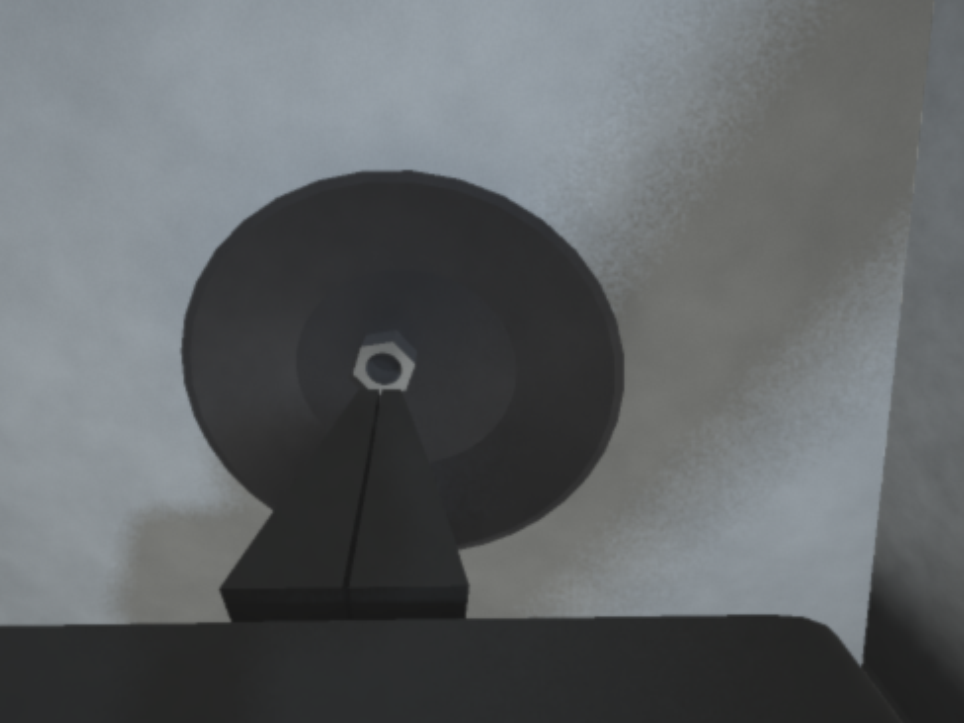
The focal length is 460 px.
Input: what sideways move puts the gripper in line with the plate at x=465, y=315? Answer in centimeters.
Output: 2.8 cm right
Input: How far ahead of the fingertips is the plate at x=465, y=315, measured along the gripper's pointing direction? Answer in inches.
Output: 1.2 in
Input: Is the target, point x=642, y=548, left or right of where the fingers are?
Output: right
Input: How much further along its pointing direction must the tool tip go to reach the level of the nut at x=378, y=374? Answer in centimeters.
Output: 2.7 cm
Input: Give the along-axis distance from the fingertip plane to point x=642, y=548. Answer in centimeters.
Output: 1.9 cm
